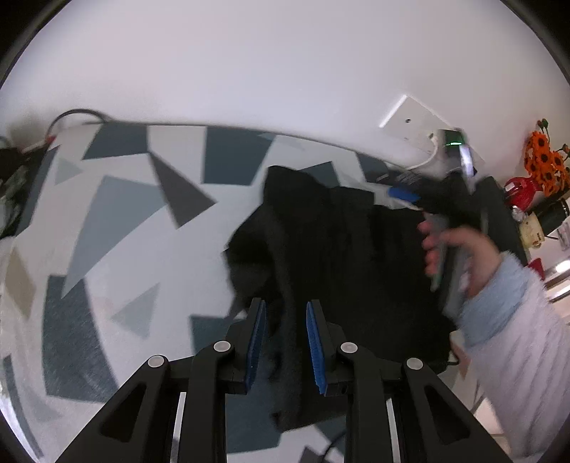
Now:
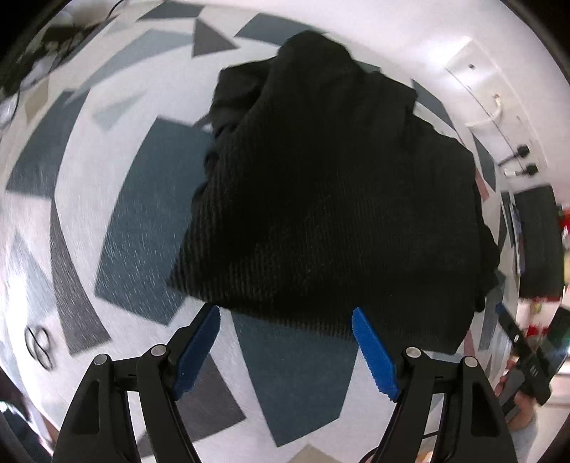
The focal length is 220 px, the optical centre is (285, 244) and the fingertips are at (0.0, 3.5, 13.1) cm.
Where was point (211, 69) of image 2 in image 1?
[208, 245]
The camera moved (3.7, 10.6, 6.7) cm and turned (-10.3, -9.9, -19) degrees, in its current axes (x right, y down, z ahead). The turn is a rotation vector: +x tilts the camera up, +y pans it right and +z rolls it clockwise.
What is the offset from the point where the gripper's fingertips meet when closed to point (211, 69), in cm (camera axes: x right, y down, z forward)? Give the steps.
Same point in image 1: (208, 245)
Lens distortion: too large to triangulate
Depth ≈ 14.8 cm
Right of the camera ≈ -6.9 cm
Down from the camera ≈ -16.3 cm
From the fingertips = (right, down, depth) − fingertips = (-6.9, -16.3, 14.8) − (0.0, 3.5, 13.1) = (-6.9, -19.8, 1.7) cm
Is that point where the fingertips would close? no
